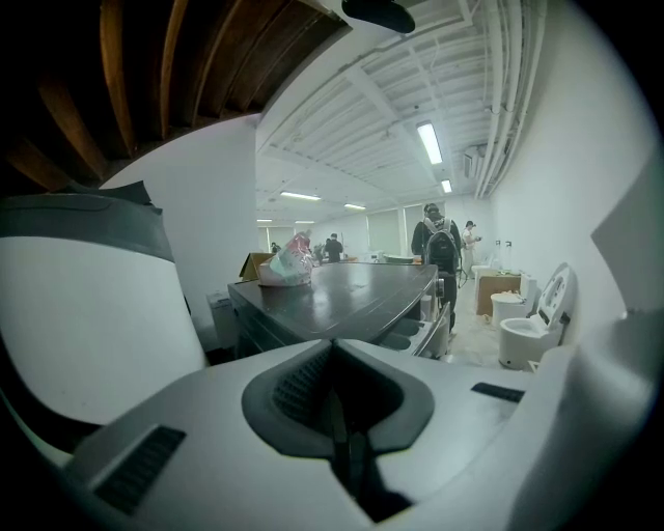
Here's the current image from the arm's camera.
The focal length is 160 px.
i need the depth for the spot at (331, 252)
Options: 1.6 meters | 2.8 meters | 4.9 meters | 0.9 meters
4.9 meters
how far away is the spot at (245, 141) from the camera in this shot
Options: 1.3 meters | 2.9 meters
1.3 meters
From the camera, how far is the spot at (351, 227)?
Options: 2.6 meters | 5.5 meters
5.5 meters
